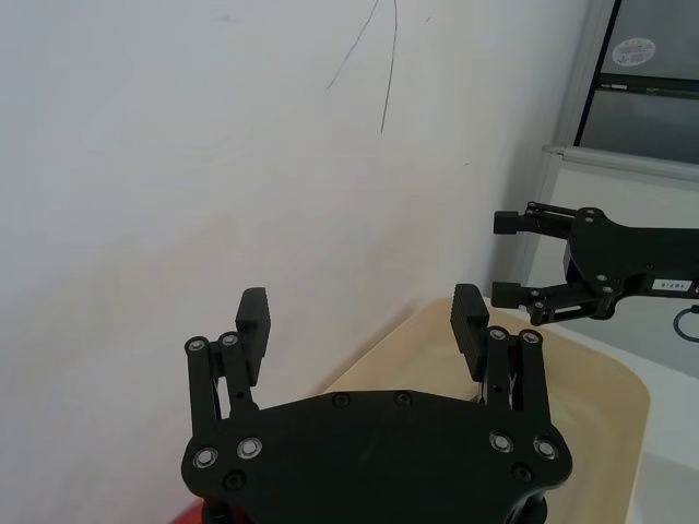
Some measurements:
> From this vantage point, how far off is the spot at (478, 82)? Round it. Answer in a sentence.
From where the picture was taken, the spot at (478, 82) is about 0.51 metres away.
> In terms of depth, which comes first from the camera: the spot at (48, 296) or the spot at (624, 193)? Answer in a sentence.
In the comparison between the spot at (48, 296) and the spot at (624, 193), the closer to the camera is the spot at (48, 296).
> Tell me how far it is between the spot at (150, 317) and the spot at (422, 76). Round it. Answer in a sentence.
Taking depth into account, the spot at (150, 317) and the spot at (422, 76) are 0.32 metres apart.
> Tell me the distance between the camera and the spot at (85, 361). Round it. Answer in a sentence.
The spot at (85, 361) sits 0.22 metres from the camera.
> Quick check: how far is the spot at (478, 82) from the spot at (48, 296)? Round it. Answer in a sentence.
As the crow flies, the spot at (478, 82) to the spot at (48, 296) is 0.49 metres.
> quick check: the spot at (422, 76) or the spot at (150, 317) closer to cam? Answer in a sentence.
Checking the spot at (422, 76) against the spot at (150, 317), the one with less depth is the spot at (150, 317).
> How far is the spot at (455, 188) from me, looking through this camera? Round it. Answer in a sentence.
The distance from the camera to the spot at (455, 188) is 0.55 metres.
